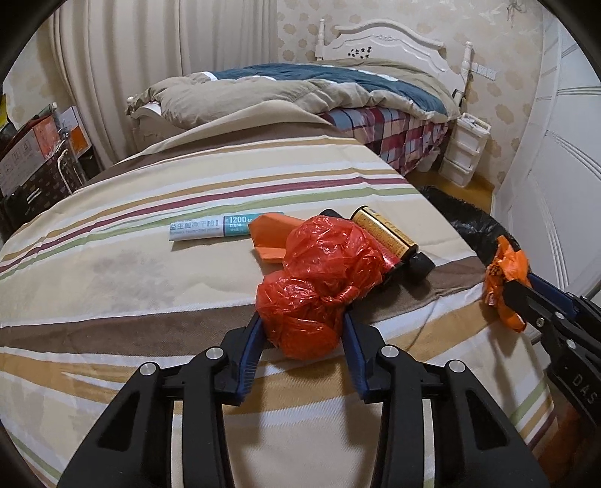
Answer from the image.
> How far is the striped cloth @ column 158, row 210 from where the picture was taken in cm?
19.5
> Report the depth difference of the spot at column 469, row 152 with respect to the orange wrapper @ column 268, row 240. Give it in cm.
112.6
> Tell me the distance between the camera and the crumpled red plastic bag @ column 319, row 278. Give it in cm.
10.1
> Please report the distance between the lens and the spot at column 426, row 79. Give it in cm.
115.3
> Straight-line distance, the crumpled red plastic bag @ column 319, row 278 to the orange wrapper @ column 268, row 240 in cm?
6.5
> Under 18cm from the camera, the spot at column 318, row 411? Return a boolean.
true
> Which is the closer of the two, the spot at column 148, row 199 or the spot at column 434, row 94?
spot at column 148, row 199
